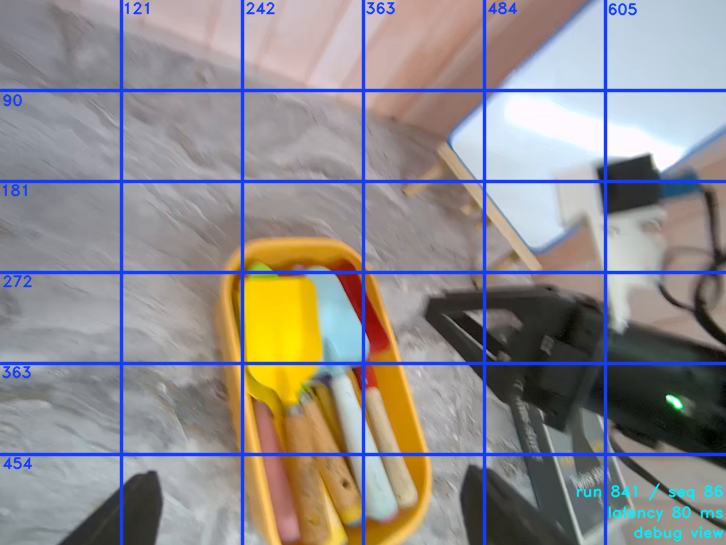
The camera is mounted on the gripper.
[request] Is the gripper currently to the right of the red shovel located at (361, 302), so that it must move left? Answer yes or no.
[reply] no
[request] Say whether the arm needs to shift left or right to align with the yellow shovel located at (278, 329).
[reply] That's left.
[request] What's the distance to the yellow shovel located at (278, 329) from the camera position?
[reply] Approximately 28.7 centimeters.
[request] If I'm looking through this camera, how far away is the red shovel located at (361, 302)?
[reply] I'd estimate 33.7 centimeters.
